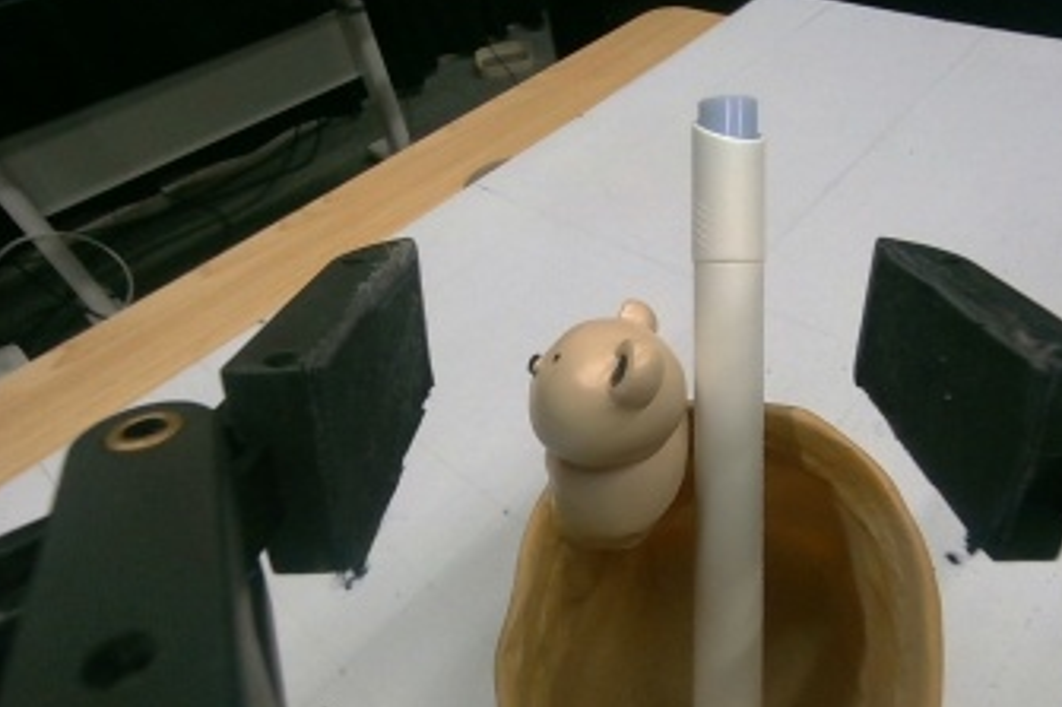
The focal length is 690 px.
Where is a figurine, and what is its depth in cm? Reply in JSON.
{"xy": [607, 388], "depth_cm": 10.5}
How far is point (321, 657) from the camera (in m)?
0.182
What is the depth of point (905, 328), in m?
0.099
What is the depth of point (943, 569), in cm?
18.0
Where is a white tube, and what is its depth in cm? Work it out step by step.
Pixel: (727, 229)
Opposite edges: (695, 404), (762, 404)
Size in the image = 762 - 695 = 67 px
Actual size ≈ 1.2 cm
Depth = focal length × actual size / size in the image = 690 × 1.2 / 67 = 12.4 cm
